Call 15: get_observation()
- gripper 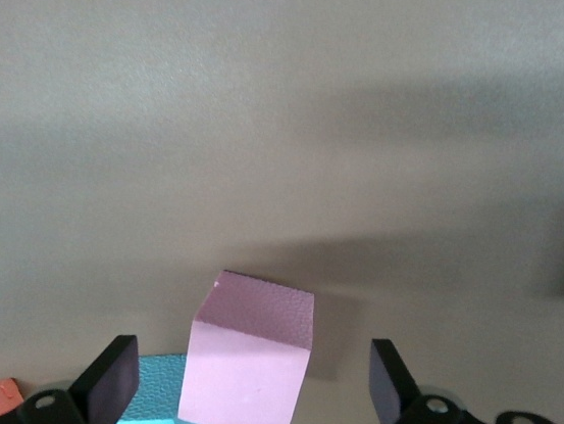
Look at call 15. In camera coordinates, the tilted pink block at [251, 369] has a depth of 19.7 cm.
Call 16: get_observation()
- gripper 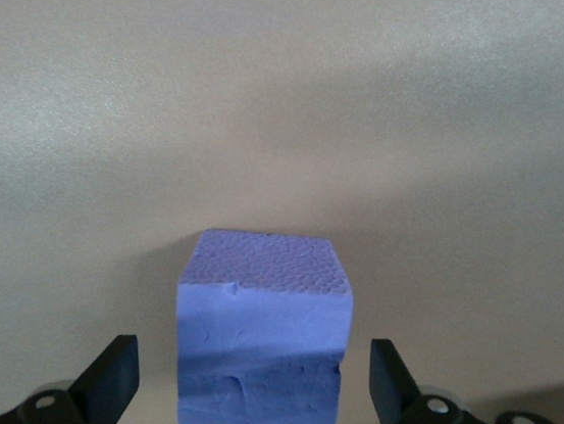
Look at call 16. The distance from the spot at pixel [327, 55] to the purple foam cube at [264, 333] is 11.5 cm.
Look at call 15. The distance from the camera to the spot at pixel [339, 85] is 21.2 cm.
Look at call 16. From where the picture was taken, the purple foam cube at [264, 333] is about 13.4 cm away.
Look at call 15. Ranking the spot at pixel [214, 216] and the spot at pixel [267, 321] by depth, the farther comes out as the spot at pixel [214, 216].
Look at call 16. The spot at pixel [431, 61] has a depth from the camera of 16.9 cm.
